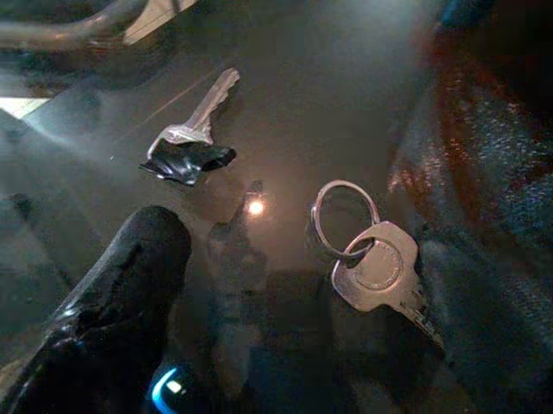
Query: Who's closer to the camera, pixel (149,348) or the keys at (366,258)? Answer in JSON.
Result: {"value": "pixel (149,348)"}
Query: Does pixel (207,166) fall at a range of less than 20 cm from the camera? Answer in JSON.
Result: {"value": true}
Query: What distance separates pixel (491,266) from the camera? Use cm. Answer in JSON.
Result: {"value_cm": 7.6}
Query: How far away from the viewer does pixel (294,247) sit? Use cm. Answer in JSON.
Result: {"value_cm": 11.8}
Query: i need the depth for pixel (95,203)
Use cm. Answer in JSON.
Result: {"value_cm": 12.4}
Query: What's the camera depth reading for pixel (116,247)? Use cm. Answer in JSON.
Result: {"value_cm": 7.6}
Query: So how far away from us is pixel (284,227) in this picture? Use cm. Answer in JSON.
Result: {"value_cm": 12.0}
